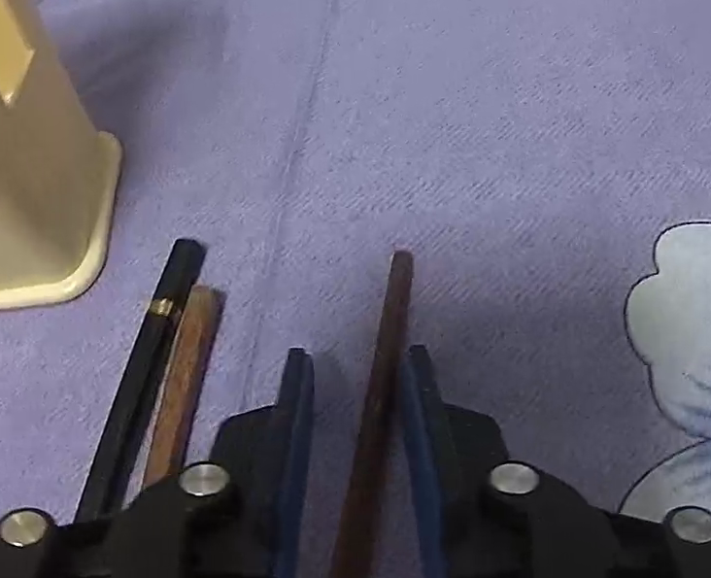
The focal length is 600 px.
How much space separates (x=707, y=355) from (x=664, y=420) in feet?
0.065

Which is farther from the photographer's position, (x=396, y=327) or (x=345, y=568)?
(x=396, y=327)

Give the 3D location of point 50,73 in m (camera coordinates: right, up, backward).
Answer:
(-0.084, 0.057, -0.140)

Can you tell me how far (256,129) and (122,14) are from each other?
0.356 feet

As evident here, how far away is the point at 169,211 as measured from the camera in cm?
16.6

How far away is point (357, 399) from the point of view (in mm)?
132

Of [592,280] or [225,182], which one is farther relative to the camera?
[225,182]

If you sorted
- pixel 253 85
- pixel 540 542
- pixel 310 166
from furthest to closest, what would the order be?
pixel 253 85
pixel 310 166
pixel 540 542

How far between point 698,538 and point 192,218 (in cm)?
14.4

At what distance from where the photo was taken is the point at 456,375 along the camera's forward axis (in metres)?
0.131

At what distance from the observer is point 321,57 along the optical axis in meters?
0.188

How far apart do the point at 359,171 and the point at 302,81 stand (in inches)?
1.73

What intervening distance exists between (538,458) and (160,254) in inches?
4.33

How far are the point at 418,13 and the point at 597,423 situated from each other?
14.8 centimetres

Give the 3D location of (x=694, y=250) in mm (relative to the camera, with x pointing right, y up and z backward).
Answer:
(87, 8, -135)

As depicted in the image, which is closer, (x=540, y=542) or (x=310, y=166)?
(x=540, y=542)

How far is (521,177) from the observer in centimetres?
15.4

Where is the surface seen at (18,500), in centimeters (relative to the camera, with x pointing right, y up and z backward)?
(-8.5, -5.7, -12.9)

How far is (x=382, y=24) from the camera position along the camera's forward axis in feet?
0.630

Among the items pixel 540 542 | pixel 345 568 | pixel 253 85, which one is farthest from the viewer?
pixel 253 85

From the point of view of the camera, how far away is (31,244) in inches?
5.48

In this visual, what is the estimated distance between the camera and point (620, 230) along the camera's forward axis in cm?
14.2

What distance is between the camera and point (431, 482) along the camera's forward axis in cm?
8.5
